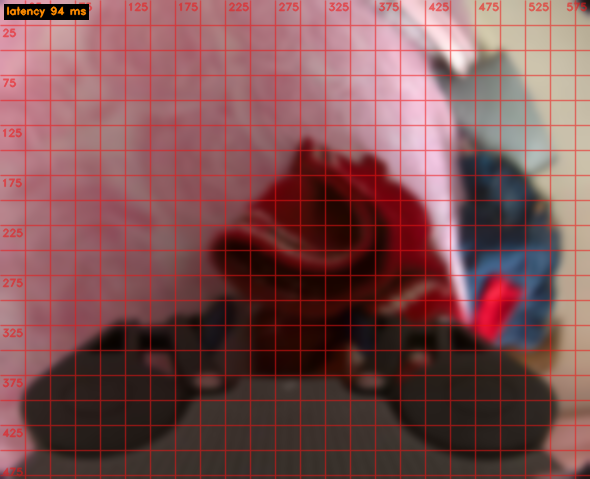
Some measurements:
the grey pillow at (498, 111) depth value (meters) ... 0.546
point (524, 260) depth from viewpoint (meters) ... 0.384
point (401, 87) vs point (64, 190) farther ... point (401, 87)
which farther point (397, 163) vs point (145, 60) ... point (397, 163)
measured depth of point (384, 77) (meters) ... 0.324
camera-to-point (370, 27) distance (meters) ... 0.342
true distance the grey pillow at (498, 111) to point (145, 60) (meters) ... 0.837
